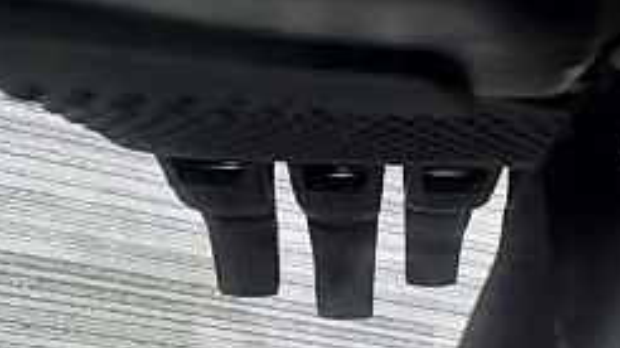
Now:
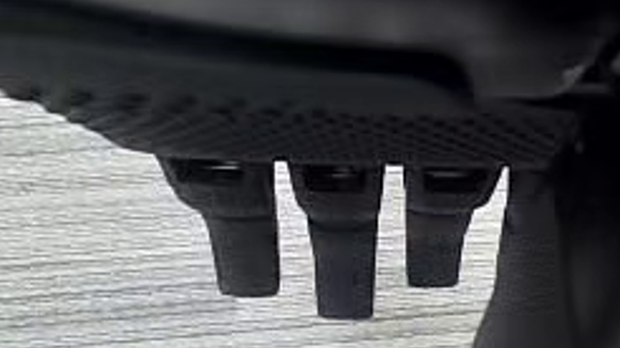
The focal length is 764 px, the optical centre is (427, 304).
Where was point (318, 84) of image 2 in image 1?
on the gripper
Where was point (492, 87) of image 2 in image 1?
on the gripper
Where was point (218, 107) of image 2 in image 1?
on the gripper
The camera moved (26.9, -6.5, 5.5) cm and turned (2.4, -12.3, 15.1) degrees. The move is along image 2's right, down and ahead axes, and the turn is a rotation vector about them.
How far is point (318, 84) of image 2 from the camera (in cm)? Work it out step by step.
In image 1: it moves with the camera, so can't triangulate
Depth by eye ≈ 6.3 cm
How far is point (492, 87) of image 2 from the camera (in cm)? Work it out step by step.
In image 1: it moves with the camera, so can't triangulate
Depth by eye ≈ 6.2 cm
